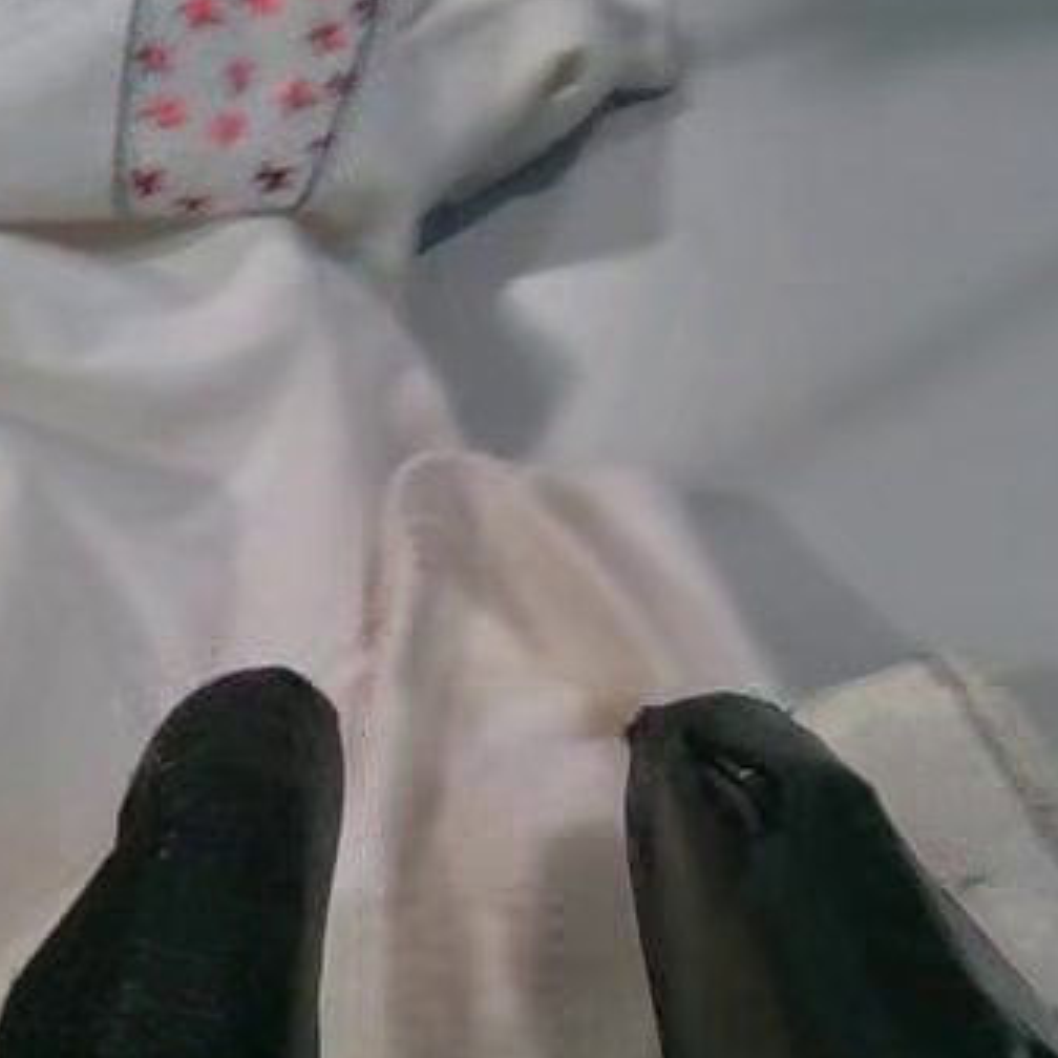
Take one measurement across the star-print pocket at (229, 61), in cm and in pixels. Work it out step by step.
Real size ≈ 3.5 cm
Edges: (125, 54), (363, 71)
Size in pixels = √((363 - 125)² + (71 - 54)²) = 239 px
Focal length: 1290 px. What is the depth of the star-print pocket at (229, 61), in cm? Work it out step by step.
Distance = focal length × real size / size in pixels = 1290 × 3.5 / 239 = 18.9 cm
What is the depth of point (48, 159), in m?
0.184
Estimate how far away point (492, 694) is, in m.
0.149
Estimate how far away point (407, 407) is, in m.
0.188
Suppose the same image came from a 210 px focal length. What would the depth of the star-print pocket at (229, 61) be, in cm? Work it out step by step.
Distance = focal length × real size / size in pixels = 210 × 3.5 / 239 = 3.1 cm
